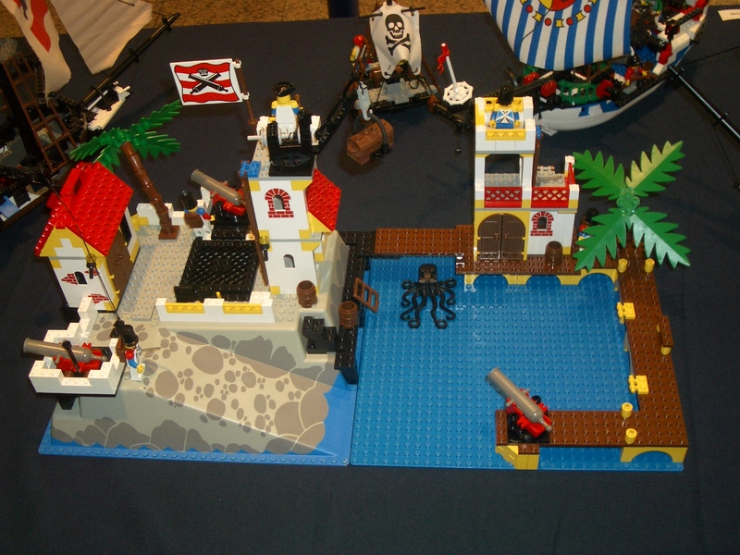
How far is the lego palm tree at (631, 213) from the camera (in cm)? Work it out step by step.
Endpoints: (674, 143), (674, 267)
Real size ≈ 10.5 cm
Size in pixels = 267 − 143 = 124 px
Focal length ≈ 880 px
Distance = focal length × real size ÷ size in pixels = 880 × 10.5 ÷ 124 = 74.5 cm
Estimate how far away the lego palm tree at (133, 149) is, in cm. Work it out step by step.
Endpoints: (167, 104), (167, 239)
Real size ≈ 11.8 cm
Size in pixels = 239 − 104 = 135 px
Distance = focal length × real size ÷ size in pixels = 880 × 11.8 ÷ 135 = 76.9 cm
